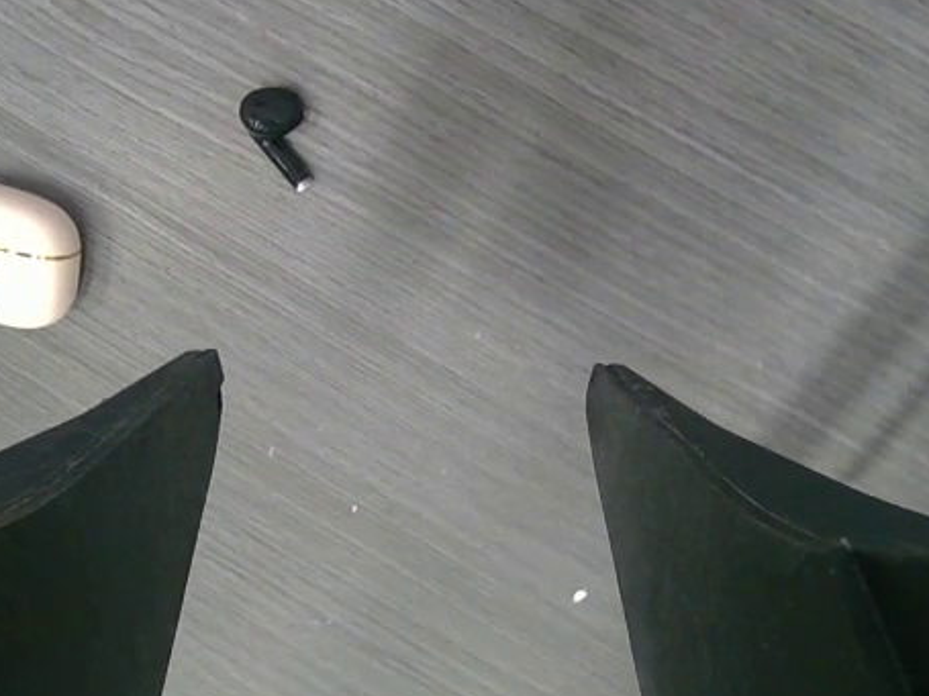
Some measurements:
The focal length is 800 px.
[request] Give the straight-line distance between the black earbud @ [270, 111] and the tool tip. In centimeters, please.
[reply] 11.4 cm in a straight line.
